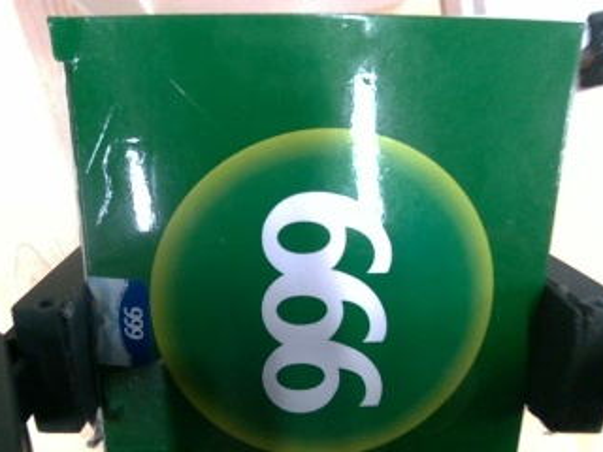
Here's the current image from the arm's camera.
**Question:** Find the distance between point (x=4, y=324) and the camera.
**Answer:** ~0.218 meters

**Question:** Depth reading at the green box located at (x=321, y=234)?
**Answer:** ~0.065 meters

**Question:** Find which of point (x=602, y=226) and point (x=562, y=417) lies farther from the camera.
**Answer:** point (x=602, y=226)

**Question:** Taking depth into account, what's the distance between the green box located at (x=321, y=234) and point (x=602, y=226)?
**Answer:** ~0.282 meters

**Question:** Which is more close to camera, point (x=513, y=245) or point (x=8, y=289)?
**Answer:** point (x=513, y=245)

